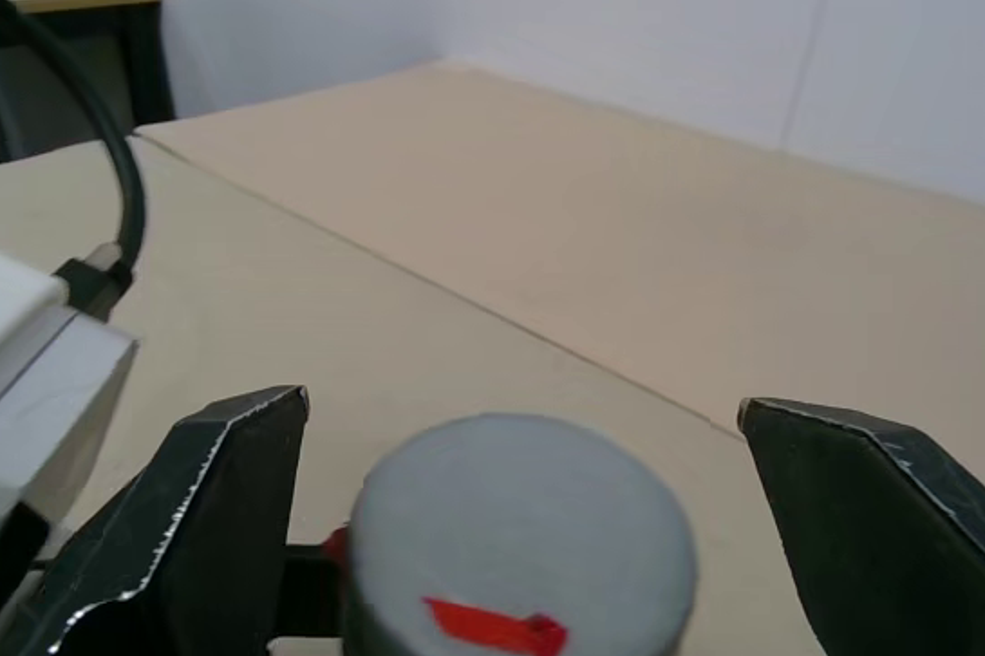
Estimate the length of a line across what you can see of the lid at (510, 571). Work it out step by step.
Physical size ≈ 4.5 cm
Edges: (347, 526), (687, 621)
Apparent size = √((687 − 347)² + (621 − 526)²) = 353 px
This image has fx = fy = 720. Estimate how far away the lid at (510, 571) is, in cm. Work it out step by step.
Distance from the camera = focal length × physical size / apparent size = 720 × 4.5 / 353 = 9.2 cm
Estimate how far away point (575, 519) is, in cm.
9.5
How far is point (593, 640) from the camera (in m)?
0.085
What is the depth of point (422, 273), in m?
0.413
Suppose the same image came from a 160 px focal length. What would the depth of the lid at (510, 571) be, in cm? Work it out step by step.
Distance from the camera = focal length × physical size / apparent size = 160 × 4.5 / 353 = 2.0 cm
